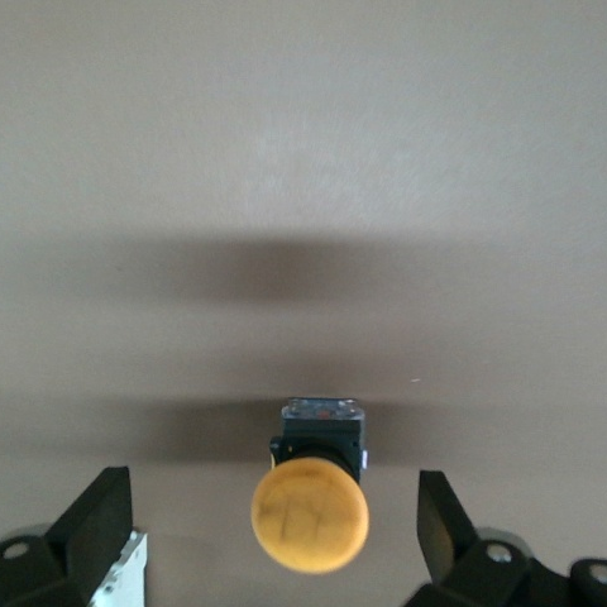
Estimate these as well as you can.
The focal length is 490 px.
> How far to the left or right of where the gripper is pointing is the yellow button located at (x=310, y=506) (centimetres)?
Right: 1.0 cm
